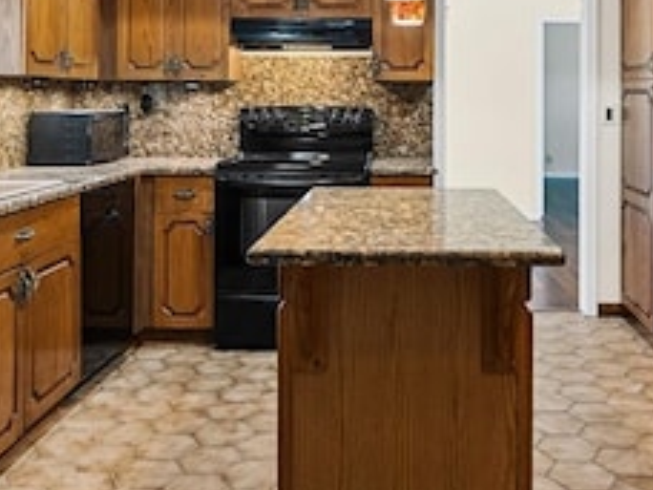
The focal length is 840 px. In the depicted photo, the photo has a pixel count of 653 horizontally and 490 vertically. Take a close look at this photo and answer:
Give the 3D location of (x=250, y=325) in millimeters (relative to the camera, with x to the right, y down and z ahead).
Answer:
(-379, 388, 4498)

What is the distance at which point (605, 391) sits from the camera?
3.81 meters

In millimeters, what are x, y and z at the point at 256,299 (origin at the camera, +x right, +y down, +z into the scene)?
(-350, 256, 4471)

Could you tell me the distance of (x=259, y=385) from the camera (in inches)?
157

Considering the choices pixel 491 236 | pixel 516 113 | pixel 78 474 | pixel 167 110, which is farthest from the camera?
pixel 516 113

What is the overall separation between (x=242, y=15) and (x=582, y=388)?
8.71 feet

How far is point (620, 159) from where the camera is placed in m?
4.86

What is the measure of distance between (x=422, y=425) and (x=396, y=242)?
1.69 feet

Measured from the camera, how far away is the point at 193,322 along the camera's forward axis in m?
4.64

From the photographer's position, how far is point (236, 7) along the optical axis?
4.65 metres

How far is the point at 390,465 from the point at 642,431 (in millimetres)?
1504

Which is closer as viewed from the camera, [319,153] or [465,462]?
[465,462]

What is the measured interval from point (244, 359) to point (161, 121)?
1595 mm

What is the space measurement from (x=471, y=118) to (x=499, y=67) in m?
0.63

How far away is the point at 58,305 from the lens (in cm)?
352

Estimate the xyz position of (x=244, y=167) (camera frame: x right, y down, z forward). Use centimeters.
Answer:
(-42, -43, 449)

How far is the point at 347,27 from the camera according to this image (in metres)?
4.58

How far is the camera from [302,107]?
4961mm

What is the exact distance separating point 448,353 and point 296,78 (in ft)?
9.98

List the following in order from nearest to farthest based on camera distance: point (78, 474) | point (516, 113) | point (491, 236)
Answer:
point (491, 236)
point (78, 474)
point (516, 113)

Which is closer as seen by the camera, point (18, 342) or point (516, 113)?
point (18, 342)

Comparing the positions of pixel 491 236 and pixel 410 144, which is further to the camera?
pixel 410 144

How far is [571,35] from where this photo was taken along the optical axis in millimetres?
9611
